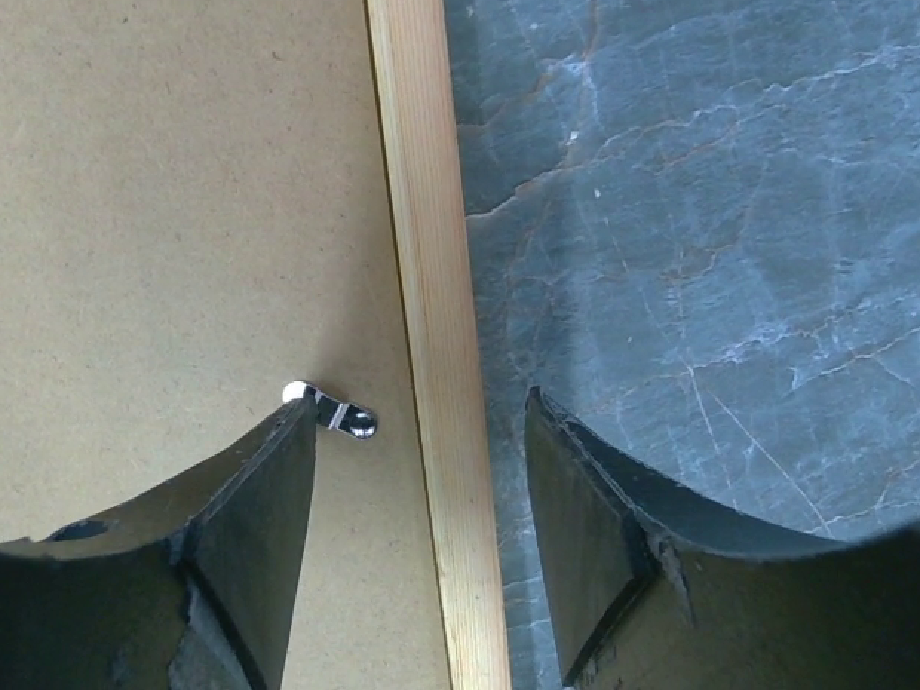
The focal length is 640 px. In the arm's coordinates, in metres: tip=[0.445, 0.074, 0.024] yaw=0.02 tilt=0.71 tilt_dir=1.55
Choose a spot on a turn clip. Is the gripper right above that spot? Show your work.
Turn clip: pixel (340, 414)
Going straight down, the gripper lands at: (419, 400)
Gap right in the image ≈ -0.020 m
Gap up in the image ≈ -0.006 m
Image right, in the arm's axes = (cos(yaw), sin(yaw)) = (cos(0.02), sin(0.02)) = (1.000, 0.020)
Image up, in the arm's axes = (-sin(yaw), cos(yaw)) = (-0.020, 1.000)
Move = gap right × image right + gap up × image up = -0.020 × (1.000, 0.020) + (-0.006) × (-0.020, 1.000) = (-0.020, -0.006) m
New position = tip + move = (0.445, 0.074) + (-0.020, -0.006) = (0.425, 0.068) m
Distance to move = √((-0.020)² + (-0.006)²) = 0.021 m
Lined up (within 0.02 m)? 0.021 ≥ 0.02, so no
